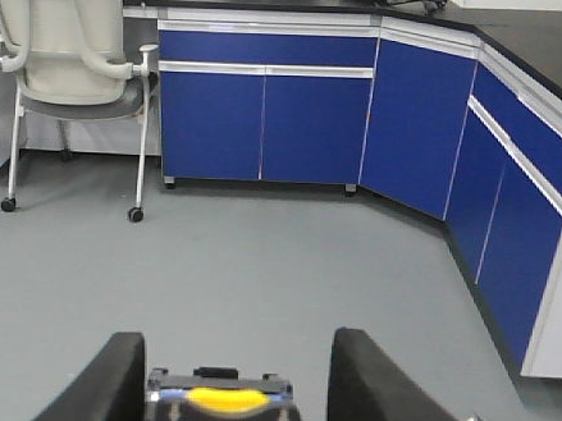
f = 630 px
The photo places the point at (151, 346) at a depth of 1.71 m.
Of the point at (225, 342) and the point at (158, 215), the one nearer the lens is the point at (225, 342).
Relative to the camera, the point at (476, 0) sits at a depth of 2.27 m.
